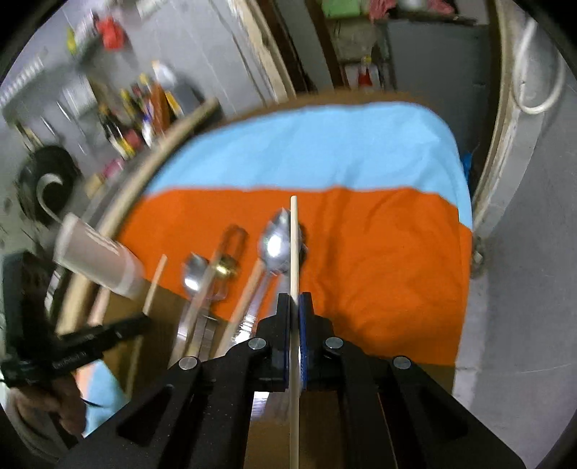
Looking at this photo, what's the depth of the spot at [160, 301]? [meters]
0.230 meters
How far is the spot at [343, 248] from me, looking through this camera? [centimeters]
18.9 centimeters
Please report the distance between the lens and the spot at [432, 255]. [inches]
6.2 inches
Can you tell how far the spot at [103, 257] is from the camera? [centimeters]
20.9 centimeters
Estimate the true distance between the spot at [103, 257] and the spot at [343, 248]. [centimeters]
28.7 centimeters
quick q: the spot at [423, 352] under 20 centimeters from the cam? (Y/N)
Y
